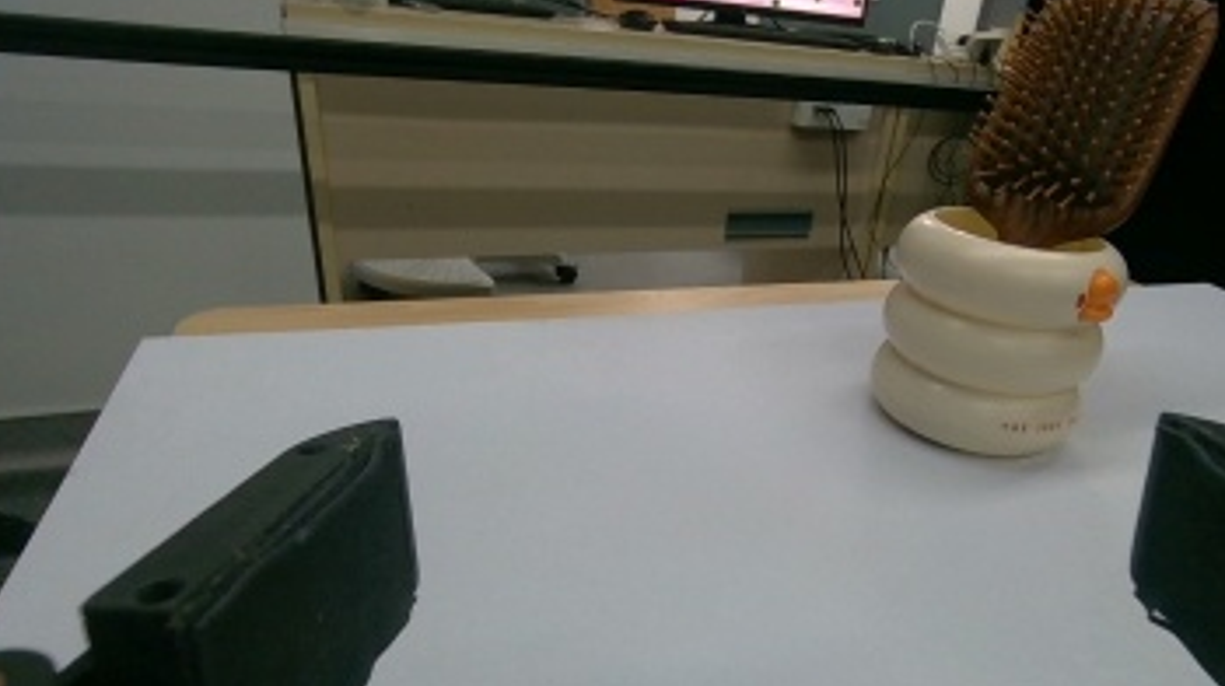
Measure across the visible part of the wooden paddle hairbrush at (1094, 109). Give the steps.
True size ≈ 8.2 cm
Edges: (1002, 66), (1167, 143)
Apparent size = √((1167 - 1002)² + (143 - 66)²) = 182 px
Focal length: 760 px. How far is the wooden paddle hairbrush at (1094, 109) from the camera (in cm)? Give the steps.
Depth = focal length · true size / apparent size = 760 · 8.2 / 182 = 34.2 cm
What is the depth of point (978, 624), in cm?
25.1
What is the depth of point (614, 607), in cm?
24.2
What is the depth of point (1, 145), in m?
1.076
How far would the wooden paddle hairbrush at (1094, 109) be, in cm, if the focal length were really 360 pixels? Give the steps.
Depth = focal length · true size / apparent size = 360 · 8.2 / 182 = 16.2 cm
